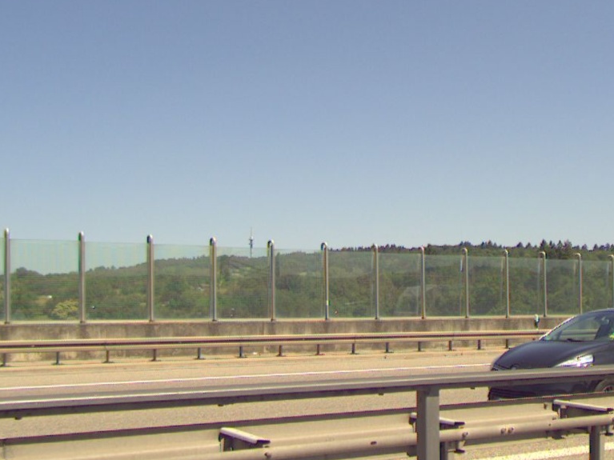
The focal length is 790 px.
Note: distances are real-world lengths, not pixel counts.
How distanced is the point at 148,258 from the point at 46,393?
10422 mm

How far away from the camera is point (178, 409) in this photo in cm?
1123

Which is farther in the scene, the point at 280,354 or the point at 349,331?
the point at 349,331

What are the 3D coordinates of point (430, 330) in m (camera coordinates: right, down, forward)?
(4.27, 3.33, 26.90)

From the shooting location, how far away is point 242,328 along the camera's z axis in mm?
24919

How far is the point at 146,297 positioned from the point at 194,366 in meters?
4.52

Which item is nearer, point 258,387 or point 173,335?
point 258,387

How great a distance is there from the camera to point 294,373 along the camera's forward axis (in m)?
17.0

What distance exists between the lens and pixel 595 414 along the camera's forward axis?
5.34 meters

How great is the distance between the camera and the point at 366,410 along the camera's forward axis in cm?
1088

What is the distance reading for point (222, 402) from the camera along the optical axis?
11.9 meters

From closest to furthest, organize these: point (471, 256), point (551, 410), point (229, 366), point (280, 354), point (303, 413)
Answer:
point (551, 410) < point (303, 413) < point (229, 366) < point (280, 354) < point (471, 256)

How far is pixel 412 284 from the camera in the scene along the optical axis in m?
28.5

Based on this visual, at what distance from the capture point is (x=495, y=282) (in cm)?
3045

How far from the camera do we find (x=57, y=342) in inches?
831

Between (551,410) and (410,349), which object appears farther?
(410,349)

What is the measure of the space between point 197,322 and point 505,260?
1272 centimetres

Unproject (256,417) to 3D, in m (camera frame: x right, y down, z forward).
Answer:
(-0.66, 2.35, 10.18)

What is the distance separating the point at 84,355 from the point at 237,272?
37.5 meters

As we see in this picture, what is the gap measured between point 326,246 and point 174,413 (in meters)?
16.4

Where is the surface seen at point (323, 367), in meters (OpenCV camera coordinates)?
(0.39, 3.15, 18.60)

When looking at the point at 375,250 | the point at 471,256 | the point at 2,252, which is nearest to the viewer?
the point at 2,252

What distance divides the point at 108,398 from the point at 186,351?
1090 centimetres
